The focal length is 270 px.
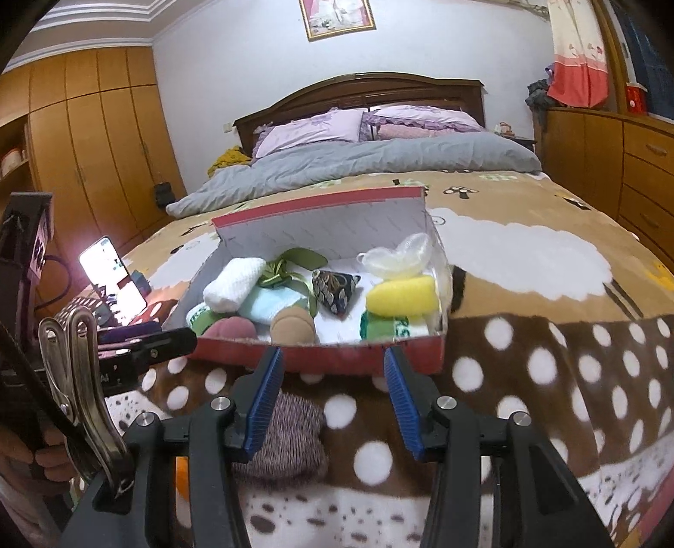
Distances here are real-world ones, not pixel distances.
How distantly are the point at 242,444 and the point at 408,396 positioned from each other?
55 mm

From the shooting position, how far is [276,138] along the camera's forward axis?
151.4 cm

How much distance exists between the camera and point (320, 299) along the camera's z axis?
0.26 m

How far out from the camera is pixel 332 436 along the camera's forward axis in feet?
0.54

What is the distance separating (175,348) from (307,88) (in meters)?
2.26

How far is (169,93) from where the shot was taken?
1.89m

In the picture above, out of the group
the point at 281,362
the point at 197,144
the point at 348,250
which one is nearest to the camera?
the point at 281,362

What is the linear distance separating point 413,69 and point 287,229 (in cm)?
207.0

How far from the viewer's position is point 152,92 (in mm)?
1772

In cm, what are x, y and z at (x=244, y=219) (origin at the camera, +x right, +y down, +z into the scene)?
(-11.9, -7.0, 32.2)

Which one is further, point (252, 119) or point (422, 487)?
point (252, 119)

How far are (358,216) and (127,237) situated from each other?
2412 millimetres

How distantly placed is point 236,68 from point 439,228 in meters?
2.48

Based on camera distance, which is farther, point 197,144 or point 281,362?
point 197,144

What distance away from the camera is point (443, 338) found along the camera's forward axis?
160 mm

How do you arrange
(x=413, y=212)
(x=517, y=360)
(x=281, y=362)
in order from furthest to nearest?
(x=413, y=212)
(x=517, y=360)
(x=281, y=362)

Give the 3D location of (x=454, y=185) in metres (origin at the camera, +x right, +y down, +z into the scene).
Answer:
(0.316, -0.241, 0.638)

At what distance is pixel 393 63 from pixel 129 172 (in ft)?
7.99

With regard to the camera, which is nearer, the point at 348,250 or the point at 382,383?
the point at 382,383

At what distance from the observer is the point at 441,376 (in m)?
0.18

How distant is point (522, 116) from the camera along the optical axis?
1.47 metres

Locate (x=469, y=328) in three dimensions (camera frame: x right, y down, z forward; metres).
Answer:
(0.116, 0.047, 0.209)

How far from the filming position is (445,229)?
39.2cm
